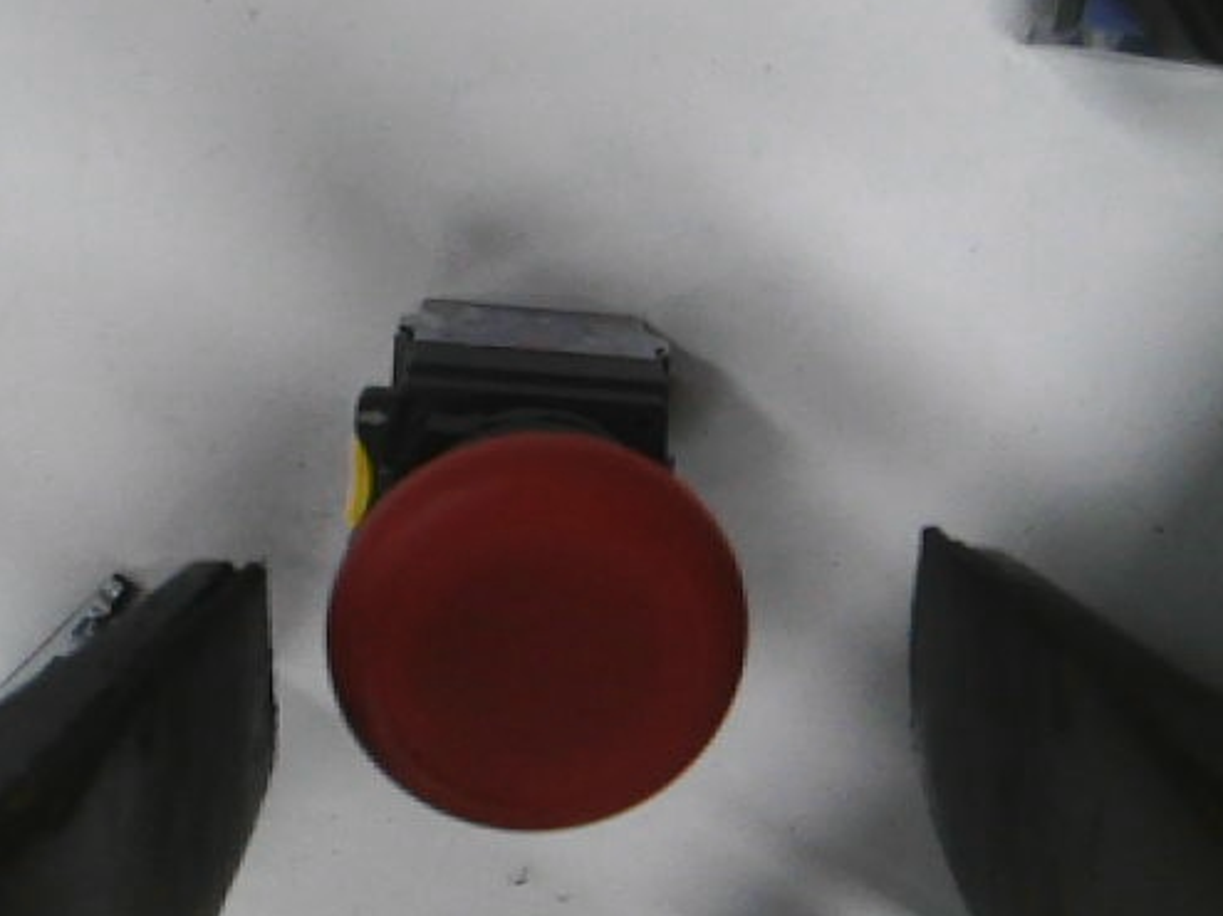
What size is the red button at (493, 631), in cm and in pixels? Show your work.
Real size ≈ 3.8 cm
Edge pixels: (328, 631), (746, 631)
Size in the image = 746 - 328 = 418 px
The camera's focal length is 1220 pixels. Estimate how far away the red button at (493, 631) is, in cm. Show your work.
Distance = focal length × real size / size in the image = 1220 × 3.8 / 418 = 11.1 cm
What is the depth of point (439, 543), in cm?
10.6
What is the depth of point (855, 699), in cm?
19.9
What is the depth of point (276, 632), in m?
0.19
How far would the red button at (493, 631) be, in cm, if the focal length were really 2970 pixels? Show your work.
Distance = focal length × real size / size in the image = 2970 × 3.8 / 418 = 27.0 cm
